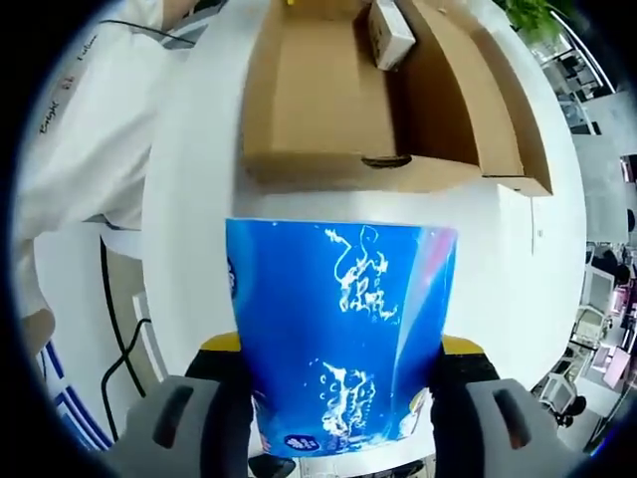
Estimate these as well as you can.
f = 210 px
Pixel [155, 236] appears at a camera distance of 16.6 cm.
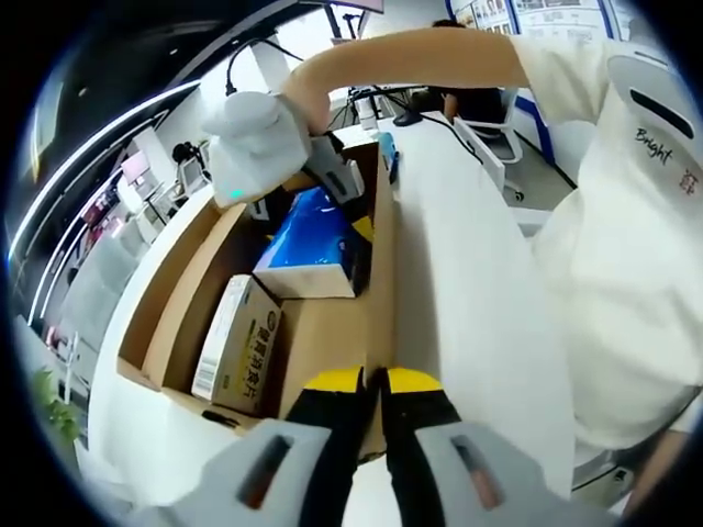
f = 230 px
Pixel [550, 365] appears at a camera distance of 13.0 cm.
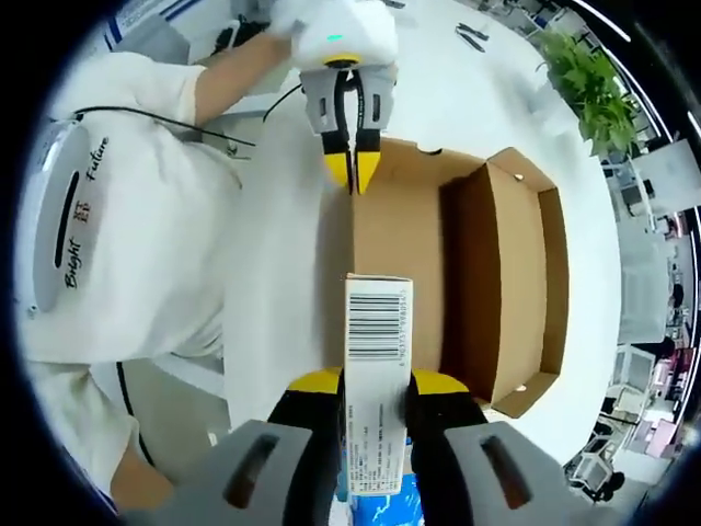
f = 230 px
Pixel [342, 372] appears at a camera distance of 9.9 cm.
